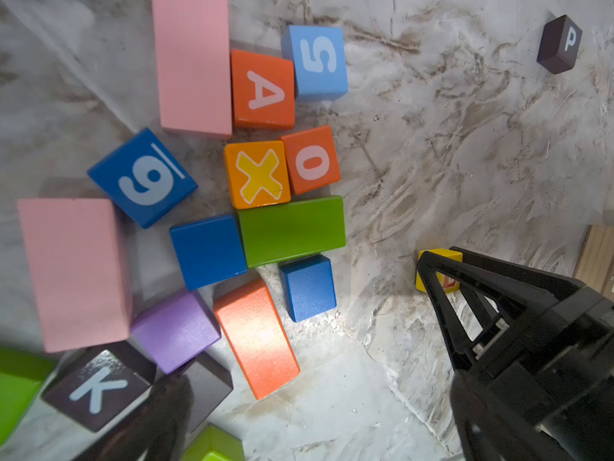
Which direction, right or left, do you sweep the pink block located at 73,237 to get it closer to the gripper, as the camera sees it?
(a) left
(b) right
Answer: (b)
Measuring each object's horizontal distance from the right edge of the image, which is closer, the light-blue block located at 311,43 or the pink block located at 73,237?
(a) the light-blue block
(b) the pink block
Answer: (a)
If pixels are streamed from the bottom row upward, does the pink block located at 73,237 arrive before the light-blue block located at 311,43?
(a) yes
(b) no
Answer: (a)
